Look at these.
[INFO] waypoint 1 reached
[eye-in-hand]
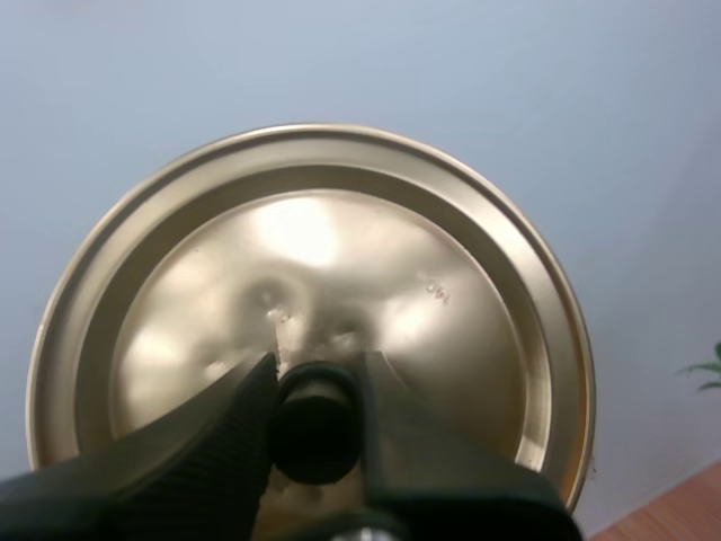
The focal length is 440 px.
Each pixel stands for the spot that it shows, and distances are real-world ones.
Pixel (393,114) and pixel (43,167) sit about 10.7 inches from each other.
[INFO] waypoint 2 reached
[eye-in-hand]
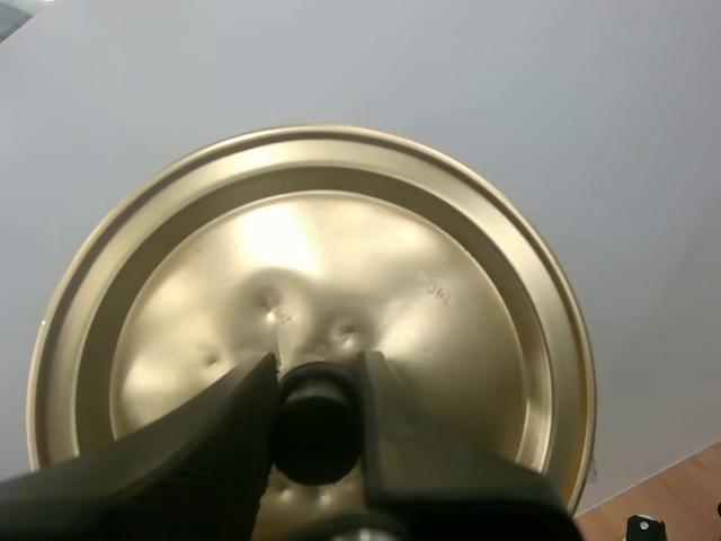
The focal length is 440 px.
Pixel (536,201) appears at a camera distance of 16.5 inches.
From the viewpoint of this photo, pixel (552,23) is 14.2 inches away.
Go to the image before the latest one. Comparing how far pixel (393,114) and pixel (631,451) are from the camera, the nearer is pixel (393,114).
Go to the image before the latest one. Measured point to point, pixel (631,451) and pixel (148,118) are 25.1 inches apart.
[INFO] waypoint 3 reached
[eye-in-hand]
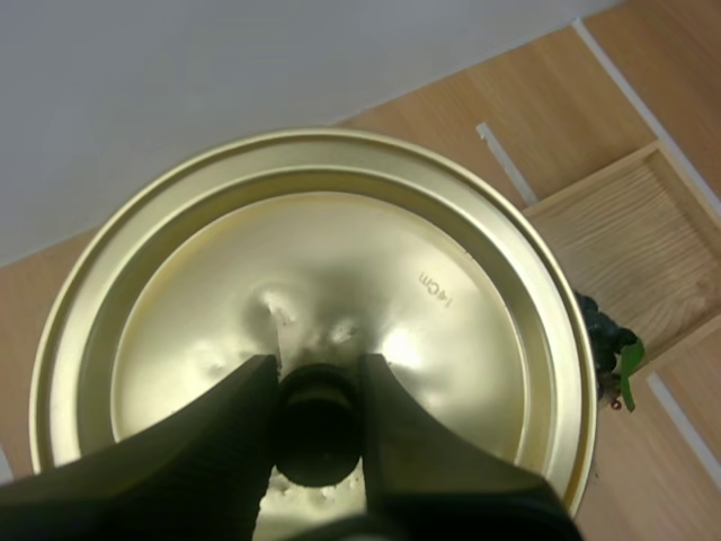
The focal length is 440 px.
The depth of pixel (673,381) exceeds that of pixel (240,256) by 8.3 inches.
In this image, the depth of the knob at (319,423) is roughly 4.3 inches.
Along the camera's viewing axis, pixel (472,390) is 5.9 inches out.
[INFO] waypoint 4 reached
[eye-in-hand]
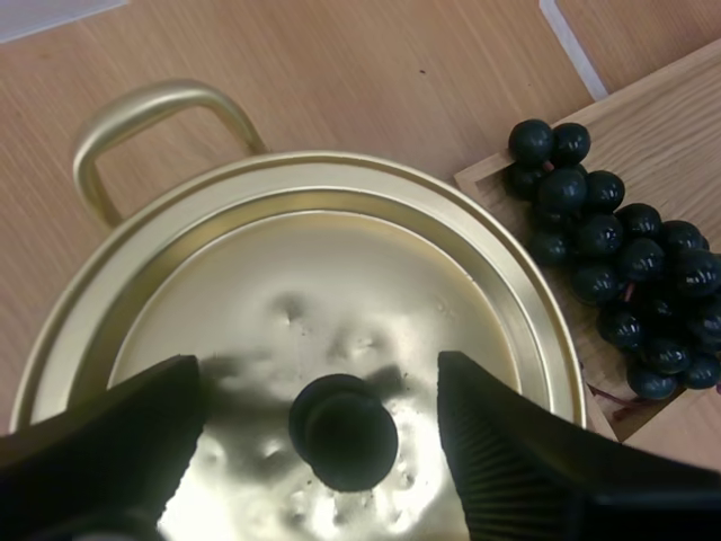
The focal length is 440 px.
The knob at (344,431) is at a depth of 4.2 inches.
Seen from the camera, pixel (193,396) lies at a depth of 4.7 inches.
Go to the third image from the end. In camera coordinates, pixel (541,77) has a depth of 14.8 inches.
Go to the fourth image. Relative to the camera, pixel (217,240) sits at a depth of 5.4 inches.
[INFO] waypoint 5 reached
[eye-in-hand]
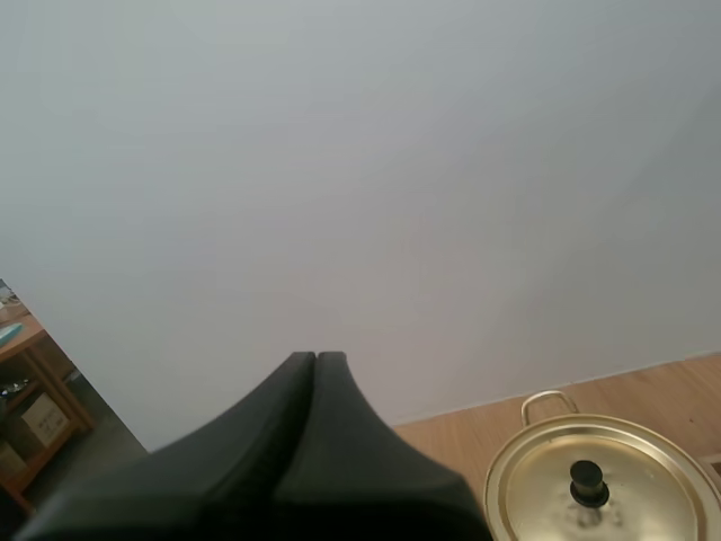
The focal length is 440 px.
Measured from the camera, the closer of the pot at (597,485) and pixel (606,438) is the pot at (597,485).
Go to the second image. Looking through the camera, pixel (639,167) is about 16.5 inches away.
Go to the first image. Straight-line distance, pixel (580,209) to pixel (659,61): 5.9 inches.
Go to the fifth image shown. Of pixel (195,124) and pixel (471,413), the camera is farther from pixel (471,413).
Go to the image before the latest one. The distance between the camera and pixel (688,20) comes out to 11.5 inches.
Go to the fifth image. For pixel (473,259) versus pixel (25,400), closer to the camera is pixel (473,259).
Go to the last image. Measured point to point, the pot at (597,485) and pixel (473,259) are 9.5 inches apart.
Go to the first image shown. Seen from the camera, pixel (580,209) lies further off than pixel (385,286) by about 11.0 inches.
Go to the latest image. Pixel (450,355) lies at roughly 21.3 inches from the camera.
